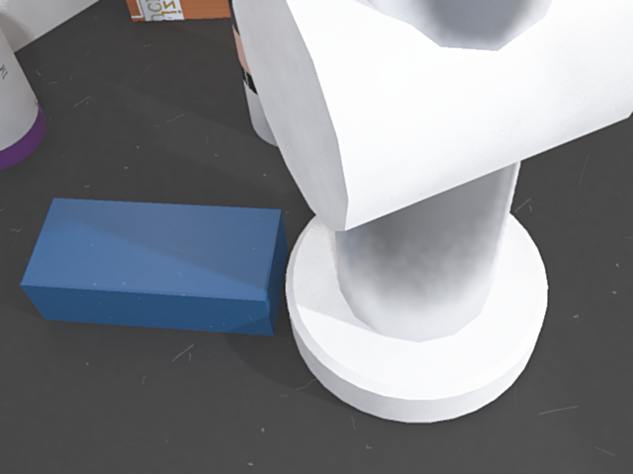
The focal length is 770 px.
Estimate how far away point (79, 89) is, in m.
0.521
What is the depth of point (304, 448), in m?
0.369
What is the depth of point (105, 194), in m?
0.467
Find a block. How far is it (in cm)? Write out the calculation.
Position in the image: (159, 266)
Edge pixels: (149, 326), (158, 203)
Size in pixels = √((158 - 149)² + (326 - 203)²) = 123 px
Real size ≈ 6.5 cm
Depth = focal length · real size / size in pixels = 770 · 6.5 / 123 = 40.7 cm
